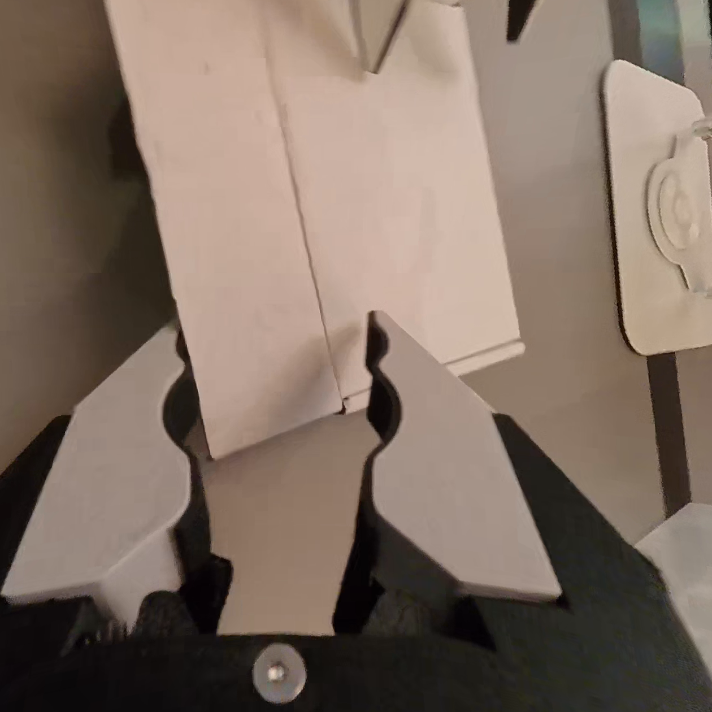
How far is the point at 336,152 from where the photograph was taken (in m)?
0.155

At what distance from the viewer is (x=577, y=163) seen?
0.354 m

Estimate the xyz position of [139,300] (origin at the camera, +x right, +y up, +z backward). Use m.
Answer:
(-0.086, 0.021, -0.167)

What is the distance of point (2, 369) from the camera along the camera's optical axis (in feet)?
0.451

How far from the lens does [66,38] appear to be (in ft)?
0.503

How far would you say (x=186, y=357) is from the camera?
114 mm

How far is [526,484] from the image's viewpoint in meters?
0.083

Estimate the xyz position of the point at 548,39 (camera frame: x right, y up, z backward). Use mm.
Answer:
(125, 216, -339)

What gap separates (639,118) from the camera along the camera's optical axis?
0.403 meters

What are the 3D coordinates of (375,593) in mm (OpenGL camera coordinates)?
(6, -113, -220)

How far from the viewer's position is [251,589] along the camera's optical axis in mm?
190

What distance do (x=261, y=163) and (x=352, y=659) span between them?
0.420ft

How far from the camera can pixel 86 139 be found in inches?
6.16
